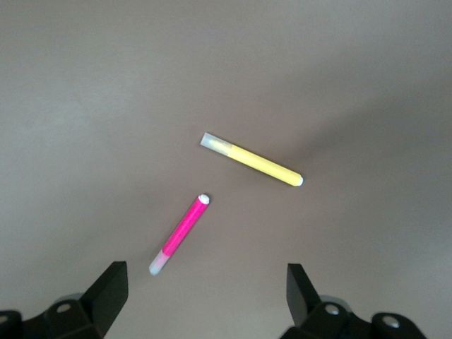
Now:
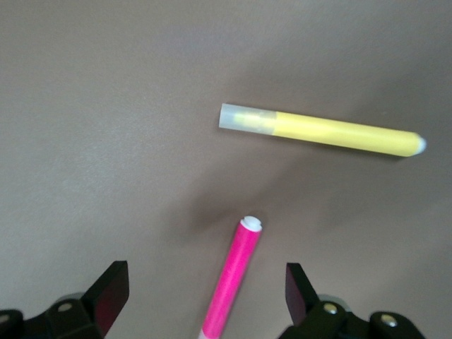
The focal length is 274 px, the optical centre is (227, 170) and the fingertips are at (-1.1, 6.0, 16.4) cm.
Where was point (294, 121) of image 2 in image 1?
[240, 152]
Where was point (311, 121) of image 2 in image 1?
[249, 155]
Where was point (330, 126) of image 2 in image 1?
[258, 160]
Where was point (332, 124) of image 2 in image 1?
[260, 159]
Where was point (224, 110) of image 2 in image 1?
[205, 136]
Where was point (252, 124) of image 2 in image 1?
[218, 148]
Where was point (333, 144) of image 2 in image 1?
[258, 169]
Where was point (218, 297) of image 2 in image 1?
[176, 233]
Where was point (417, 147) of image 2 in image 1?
[298, 182]
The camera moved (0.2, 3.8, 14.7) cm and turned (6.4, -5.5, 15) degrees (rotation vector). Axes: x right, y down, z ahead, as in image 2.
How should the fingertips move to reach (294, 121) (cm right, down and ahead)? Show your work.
Match in image 1: (240, 152)
Lens distortion: small
With the camera's turn undone = (240, 152) rotated by (-6.4, 5.5, -15) degrees = (265, 176)
Parallax in y = 176 − 121 = 55 px
Pixels from centre = 176 − 170 = 6 px
Depth = (focal length × move down − pixels from centre × move ahead) ÷ parallax = (274 × 3.8 − 6 × 14.7) ÷ 55 = (1041.2 − 88.2) ÷ 55 = 953 ÷ 55 = 17.3 cm
Right of the camera = (x − centre x) × depth ÷ focal length = (294 − 227) × 17.3 ÷ 274 = 4.2 cm
Down from the camera = (y − centre y) × depth ÷ focal length = (121 − 170) × 17.3 ÷ 274 = -3.1 cm
Offset = (right, down, depth) − fingertips = (4.2, -3.1, 17.3) − (-1.1, 6.0, 16.4) = (5.3, -9.1, 0.9) cm
Between the fingers? no
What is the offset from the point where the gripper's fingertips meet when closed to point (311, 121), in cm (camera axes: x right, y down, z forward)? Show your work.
Match in image 1: (249, 155)
Lens distortion: small
With the camera's turn undone = (249, 155) rotated by (-6.4, 5.5, -15) degrees = (275, 177)
Parallax in y = 177 − 121 = 56 px
Pixels from centre = 177 − 170 = 7 px
Depth = (focal length × move down − pixels from centre × move ahead) ÷ parallax = (274 × 3.8 − 7 × 14.7) ÷ 56 = (1041.2 − 102.9) ÷ 56 = 938.3 ÷ 56 = 16.8 cm
Right of the camera = (x − centre x) × depth ÷ focal length = (311 − 227) × 16.8 ÷ 274 = 5.2 cm
Down from the camera = (y − centre y) × depth ÷ focal length = (121 − 170) × 16.8 ÷ 274 = -3.0 cm
Offset = (right, down, depth) − fingertips = (5.2, -3.0, 16.8) − (-1.1, 6.0, 16.4) = (6.3, -9.0, 0.4) cm
Between the fingers? no
